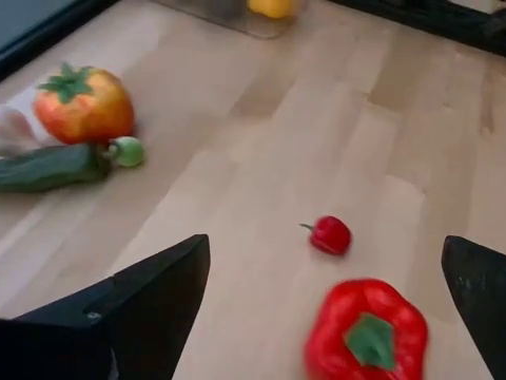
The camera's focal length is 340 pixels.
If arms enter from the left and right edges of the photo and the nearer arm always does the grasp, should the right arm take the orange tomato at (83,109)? no
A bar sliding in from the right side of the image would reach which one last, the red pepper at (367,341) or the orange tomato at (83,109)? the orange tomato
